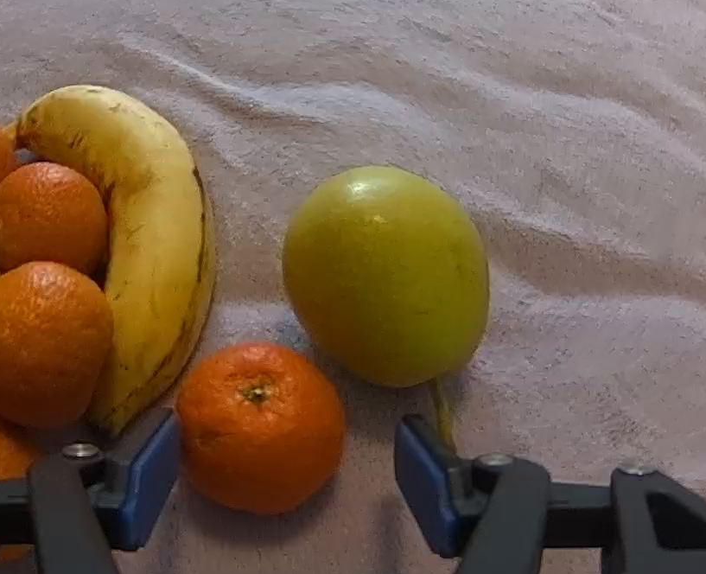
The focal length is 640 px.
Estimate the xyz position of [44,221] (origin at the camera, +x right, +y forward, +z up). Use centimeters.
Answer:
(-9.9, 19.3, 2.1)

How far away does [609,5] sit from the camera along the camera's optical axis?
359 mm

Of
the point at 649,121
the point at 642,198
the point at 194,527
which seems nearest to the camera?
the point at 194,527

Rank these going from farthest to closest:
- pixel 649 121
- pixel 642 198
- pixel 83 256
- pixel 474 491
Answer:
pixel 649 121
pixel 642 198
pixel 83 256
pixel 474 491

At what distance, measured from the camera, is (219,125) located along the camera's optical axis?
10.38 inches

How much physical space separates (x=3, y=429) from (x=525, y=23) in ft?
1.039

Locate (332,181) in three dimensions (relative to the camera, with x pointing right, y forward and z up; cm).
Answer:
(-0.6, 19.6, 3.2)

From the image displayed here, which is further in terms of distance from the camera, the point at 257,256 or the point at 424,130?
the point at 424,130

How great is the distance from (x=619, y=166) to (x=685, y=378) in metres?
0.103

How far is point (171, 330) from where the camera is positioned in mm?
191

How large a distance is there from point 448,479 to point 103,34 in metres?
0.295

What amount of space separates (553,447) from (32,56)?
300mm

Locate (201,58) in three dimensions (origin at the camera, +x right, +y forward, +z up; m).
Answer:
(-0.071, 0.294, 0.110)

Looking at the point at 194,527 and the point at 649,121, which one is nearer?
the point at 194,527

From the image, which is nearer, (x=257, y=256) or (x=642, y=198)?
(x=257, y=256)

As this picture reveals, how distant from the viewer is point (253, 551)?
0.170m

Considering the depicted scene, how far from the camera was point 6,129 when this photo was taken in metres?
0.243

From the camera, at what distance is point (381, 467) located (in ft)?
0.613

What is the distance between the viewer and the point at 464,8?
0.333 m

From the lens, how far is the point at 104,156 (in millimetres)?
219

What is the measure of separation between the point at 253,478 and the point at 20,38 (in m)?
0.278

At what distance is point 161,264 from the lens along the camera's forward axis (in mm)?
196

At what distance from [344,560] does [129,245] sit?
118mm
